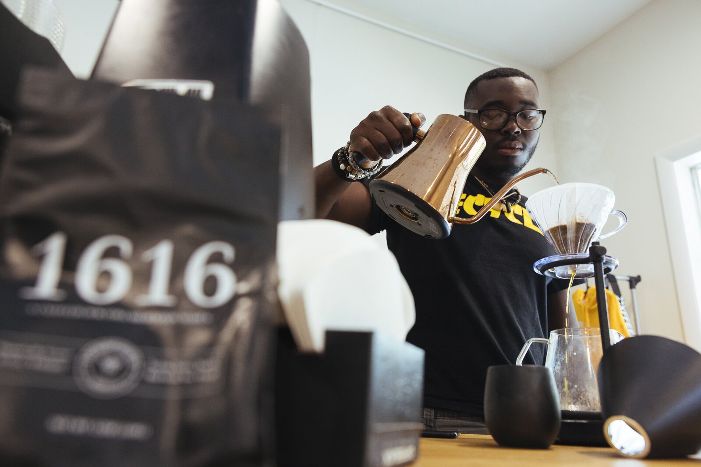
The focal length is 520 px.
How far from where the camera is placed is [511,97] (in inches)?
47.5

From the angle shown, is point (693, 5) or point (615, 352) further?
point (693, 5)

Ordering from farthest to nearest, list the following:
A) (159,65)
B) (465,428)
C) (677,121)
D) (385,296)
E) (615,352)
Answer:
(677,121)
(465,428)
(615,352)
(159,65)
(385,296)

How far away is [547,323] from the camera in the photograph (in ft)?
3.98

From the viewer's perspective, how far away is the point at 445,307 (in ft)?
3.48

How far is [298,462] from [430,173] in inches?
19.1

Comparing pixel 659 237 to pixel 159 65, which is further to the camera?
pixel 659 237

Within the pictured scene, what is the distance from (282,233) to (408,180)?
420 millimetres

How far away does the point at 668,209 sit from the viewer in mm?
2027

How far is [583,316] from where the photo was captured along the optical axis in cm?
187

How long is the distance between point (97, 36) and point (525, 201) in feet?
4.85

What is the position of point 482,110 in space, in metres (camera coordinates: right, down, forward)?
(0.27, -0.25, 1.08)

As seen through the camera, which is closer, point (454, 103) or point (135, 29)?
point (135, 29)

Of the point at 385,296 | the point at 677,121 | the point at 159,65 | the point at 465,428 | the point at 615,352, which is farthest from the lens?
the point at 677,121

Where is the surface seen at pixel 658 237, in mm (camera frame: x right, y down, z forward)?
(1214, 14, 2059)

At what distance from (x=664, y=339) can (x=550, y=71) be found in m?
2.58

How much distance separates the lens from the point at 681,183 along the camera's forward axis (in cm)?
205

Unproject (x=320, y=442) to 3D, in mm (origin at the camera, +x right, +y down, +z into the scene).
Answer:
(-12, 83, 208)

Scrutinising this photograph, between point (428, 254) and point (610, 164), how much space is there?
5.20ft

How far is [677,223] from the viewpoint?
1.99 meters

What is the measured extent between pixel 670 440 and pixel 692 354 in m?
0.08

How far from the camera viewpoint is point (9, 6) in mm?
359

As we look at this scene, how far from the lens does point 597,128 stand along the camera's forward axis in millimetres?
2414
